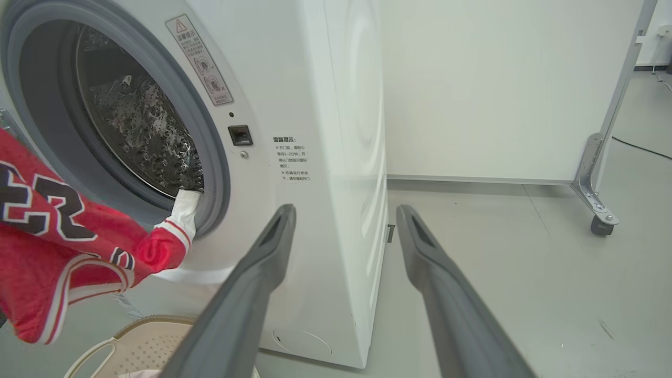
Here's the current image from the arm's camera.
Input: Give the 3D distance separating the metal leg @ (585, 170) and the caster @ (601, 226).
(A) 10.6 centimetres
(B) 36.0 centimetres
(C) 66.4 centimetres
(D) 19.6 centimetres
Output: D
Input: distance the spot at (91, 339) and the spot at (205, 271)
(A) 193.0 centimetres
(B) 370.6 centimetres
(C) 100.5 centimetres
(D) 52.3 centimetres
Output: D
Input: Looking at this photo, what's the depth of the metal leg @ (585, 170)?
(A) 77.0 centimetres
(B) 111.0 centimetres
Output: A
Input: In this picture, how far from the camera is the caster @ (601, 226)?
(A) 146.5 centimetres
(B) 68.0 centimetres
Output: B
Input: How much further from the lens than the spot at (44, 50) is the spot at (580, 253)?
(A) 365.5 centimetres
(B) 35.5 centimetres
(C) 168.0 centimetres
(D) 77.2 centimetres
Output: B
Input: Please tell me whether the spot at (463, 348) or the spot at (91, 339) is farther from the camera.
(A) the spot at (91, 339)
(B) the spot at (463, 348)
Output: A
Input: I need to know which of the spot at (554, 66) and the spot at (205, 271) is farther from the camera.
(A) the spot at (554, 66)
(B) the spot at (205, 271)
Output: A
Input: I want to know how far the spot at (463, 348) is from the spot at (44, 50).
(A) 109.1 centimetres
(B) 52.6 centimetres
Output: B
